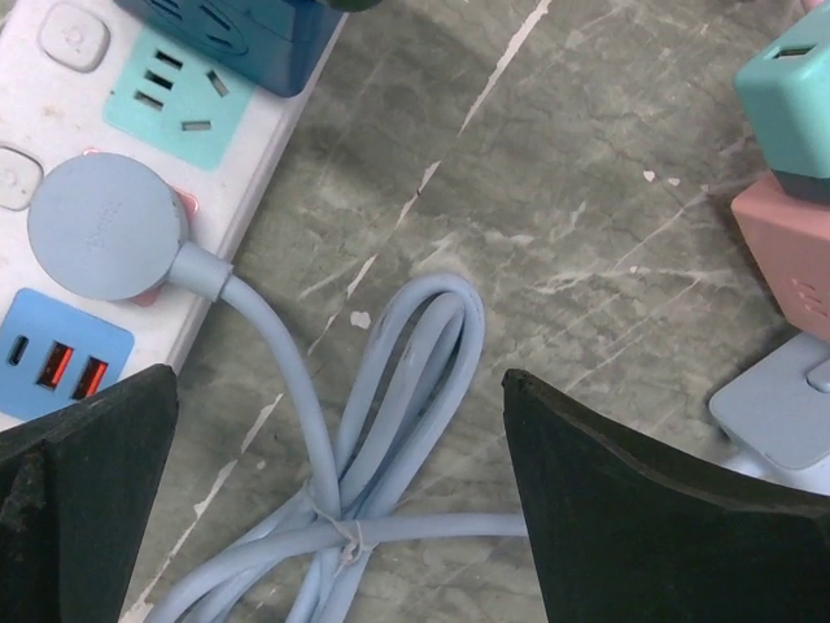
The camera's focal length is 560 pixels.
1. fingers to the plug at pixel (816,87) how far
5.6 inches
